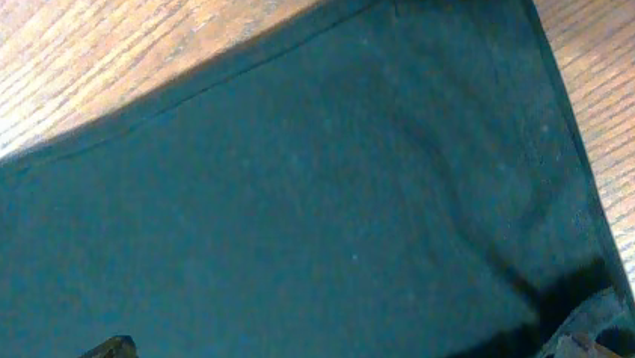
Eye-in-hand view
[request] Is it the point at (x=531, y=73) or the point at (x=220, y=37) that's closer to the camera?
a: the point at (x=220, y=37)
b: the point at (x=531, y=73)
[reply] b
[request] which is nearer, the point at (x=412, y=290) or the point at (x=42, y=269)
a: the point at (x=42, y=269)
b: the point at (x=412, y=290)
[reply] b
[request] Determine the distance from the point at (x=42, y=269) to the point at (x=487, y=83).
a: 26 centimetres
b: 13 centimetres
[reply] a
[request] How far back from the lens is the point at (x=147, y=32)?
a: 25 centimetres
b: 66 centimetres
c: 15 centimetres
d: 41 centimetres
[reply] a
